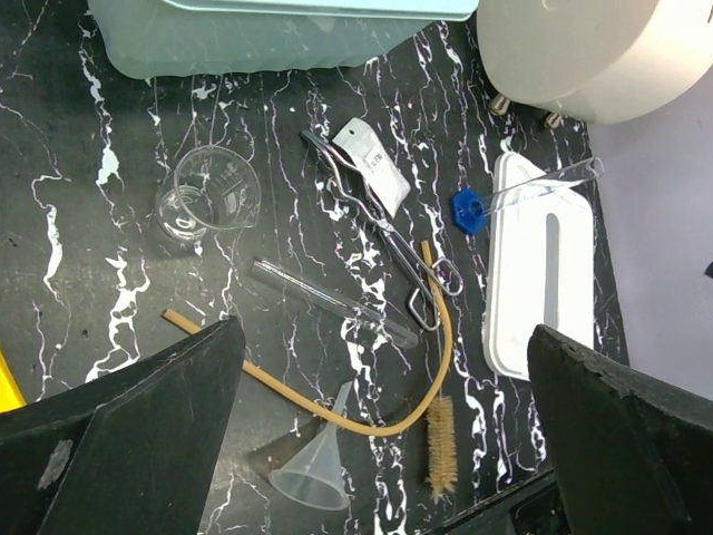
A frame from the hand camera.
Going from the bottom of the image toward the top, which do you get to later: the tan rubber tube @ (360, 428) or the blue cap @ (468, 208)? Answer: the blue cap
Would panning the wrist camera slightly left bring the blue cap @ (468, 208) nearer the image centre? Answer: no
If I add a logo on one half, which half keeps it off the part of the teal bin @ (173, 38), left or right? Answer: right
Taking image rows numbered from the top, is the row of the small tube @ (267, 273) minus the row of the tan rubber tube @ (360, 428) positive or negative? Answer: negative
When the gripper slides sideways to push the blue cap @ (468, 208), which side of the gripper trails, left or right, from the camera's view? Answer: left
